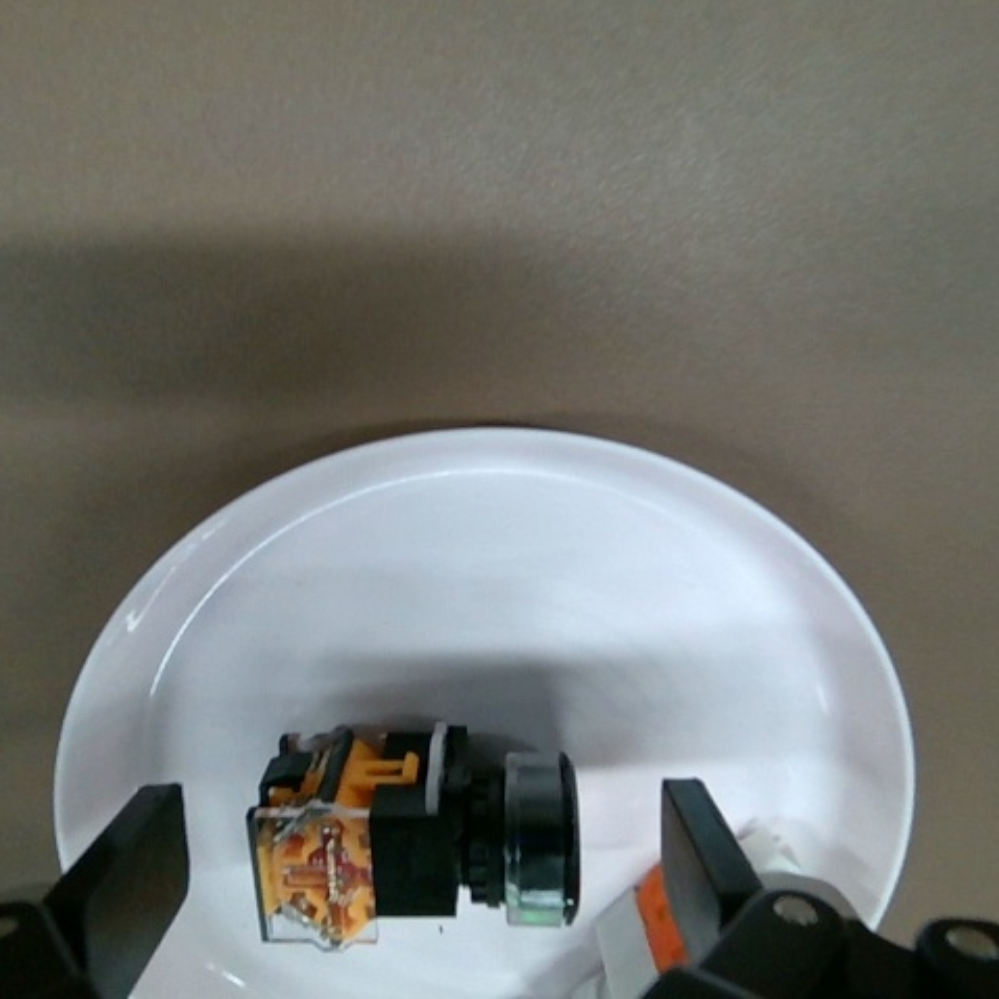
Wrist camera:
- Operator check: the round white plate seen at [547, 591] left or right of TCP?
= right
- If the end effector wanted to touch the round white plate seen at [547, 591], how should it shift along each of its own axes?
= right by 0.026 m, up by 0.039 m, forward by 0.015 m
